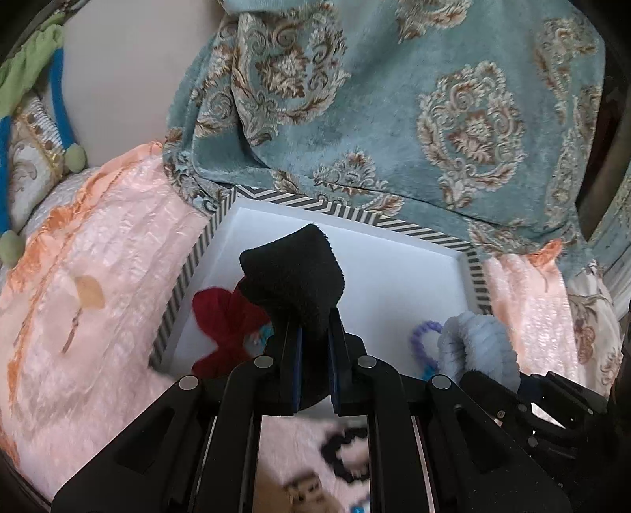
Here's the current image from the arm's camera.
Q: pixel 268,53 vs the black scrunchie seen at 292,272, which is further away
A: Pixel 268,53
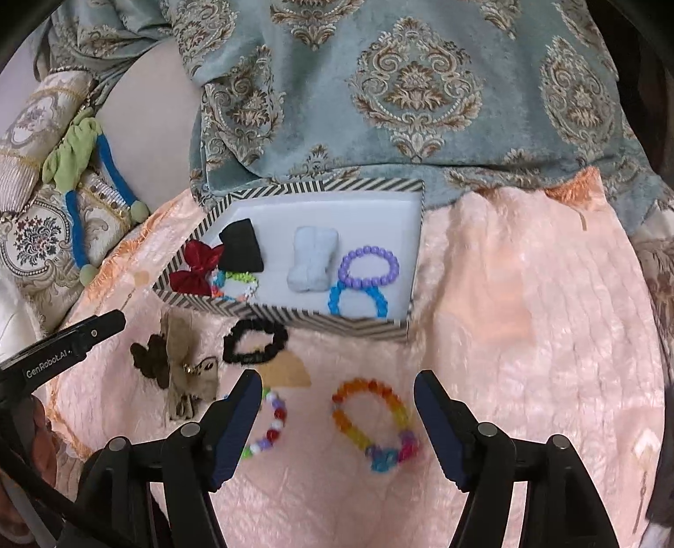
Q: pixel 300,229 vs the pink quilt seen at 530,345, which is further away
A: Pixel 300,229
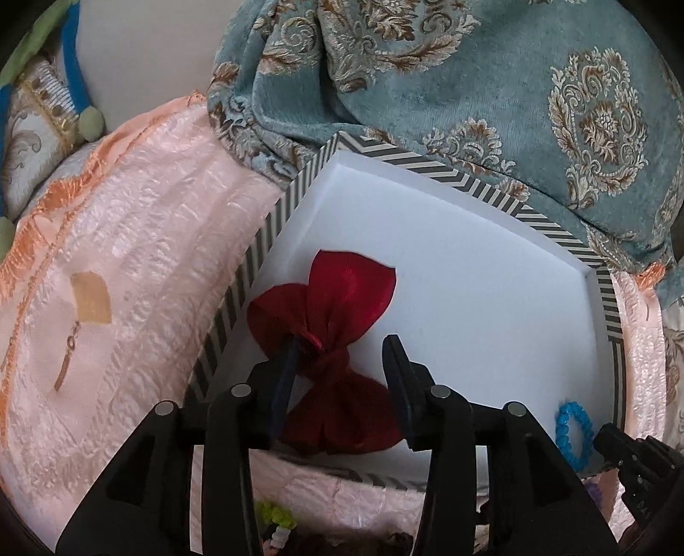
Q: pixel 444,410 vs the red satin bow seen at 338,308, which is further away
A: The red satin bow seen at 338,308
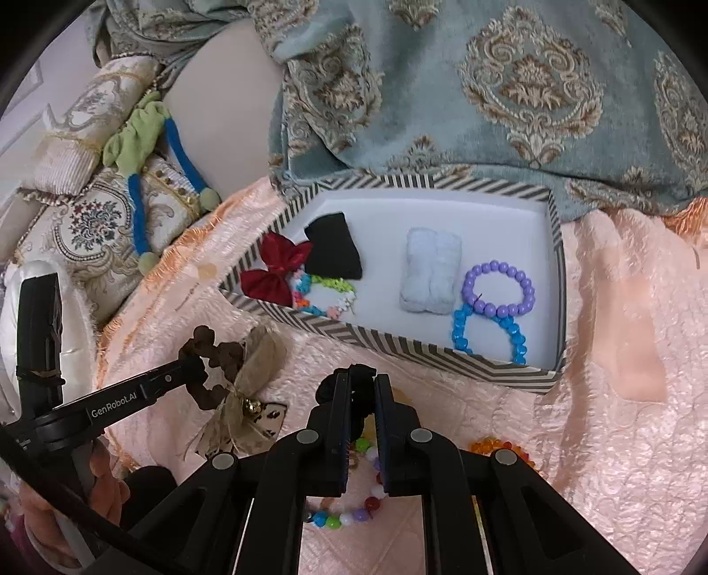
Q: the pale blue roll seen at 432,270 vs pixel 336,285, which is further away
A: Pixel 336,285
